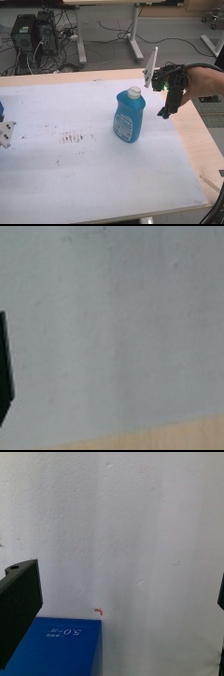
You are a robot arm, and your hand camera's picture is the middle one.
Prompt: What's the depth to the spot at x=165, y=403 in cm?
Response: That's 24 cm.

Prompt: What's the depth to the spot at x=96, y=259 in cm?
Response: That's 22 cm.

Prompt: What's the depth to the spot at x=78, y=324 in cm?
Response: That's 22 cm.

Prompt: What's the depth to the spot at x=43, y=384 in cm?
Response: That's 23 cm.

Prompt: What's the depth to the spot at x=170, y=333 in cm?
Response: That's 23 cm.

Prompt: What's the depth to the spot at x=164, y=228 in cm?
Response: That's 22 cm.

Prompt: Please tell me the depth of the spot at x=188, y=265 as seen from the camera. Report lengths in cm.
Response: The camera is 22 cm from the spot at x=188, y=265.

